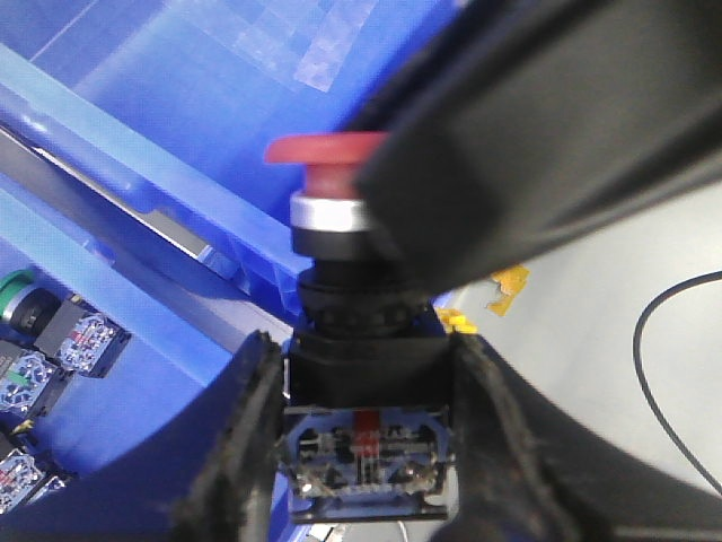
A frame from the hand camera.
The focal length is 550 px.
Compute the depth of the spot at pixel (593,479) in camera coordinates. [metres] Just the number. 0.069
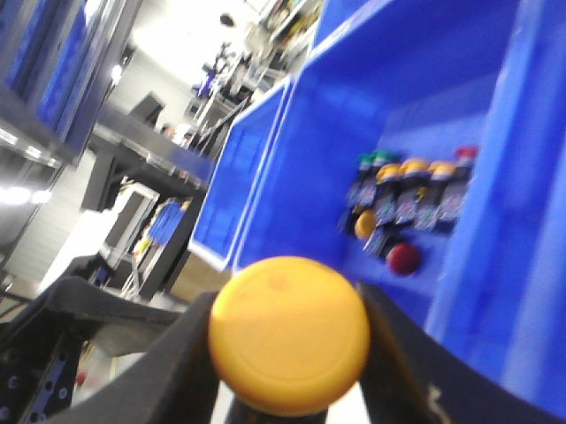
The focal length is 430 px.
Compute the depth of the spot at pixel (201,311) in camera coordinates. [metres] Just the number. 0.099
